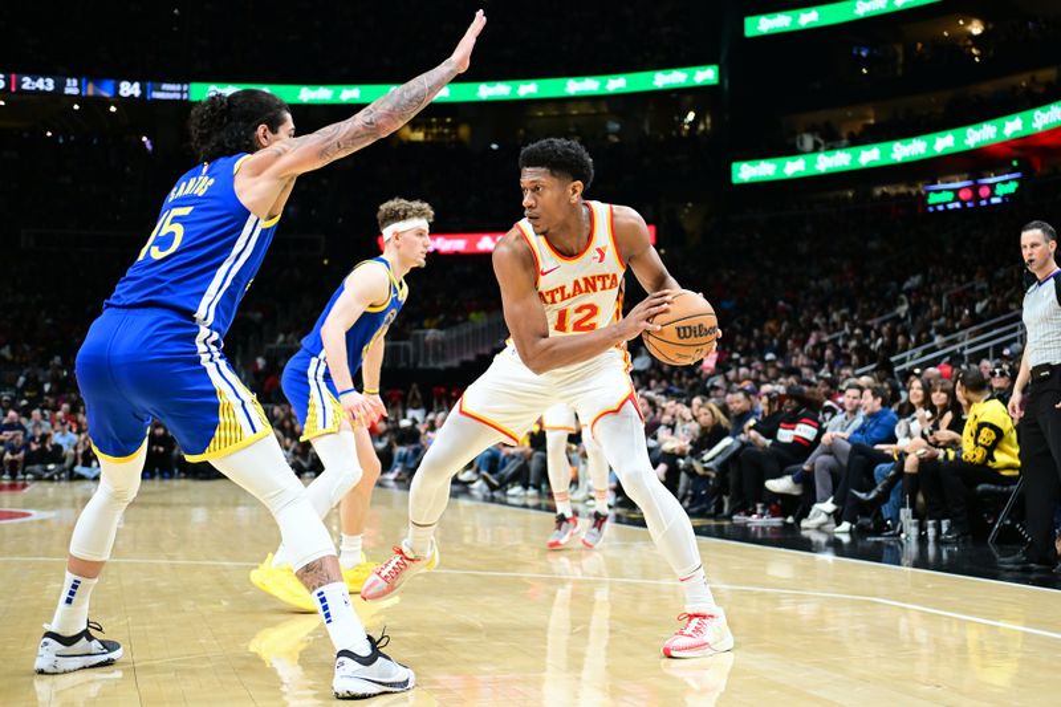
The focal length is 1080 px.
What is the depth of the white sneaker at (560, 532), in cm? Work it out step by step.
Opposite edges: (568, 515), (557, 549)
True size across the view ≈ 27.0 cm
Size in pixels = √((568 − 557)² + (549 − 515)²) = 36 px
Depth = focal length × true size / size in pixels = 1080 × 27.0 / 36 = 810.0 cm
